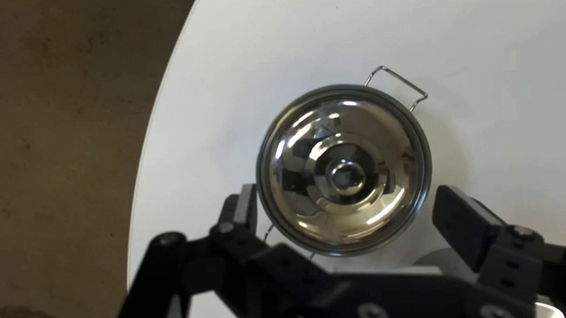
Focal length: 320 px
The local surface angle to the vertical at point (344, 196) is 76°.
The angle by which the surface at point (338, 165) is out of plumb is 82°.
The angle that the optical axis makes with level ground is 84°.
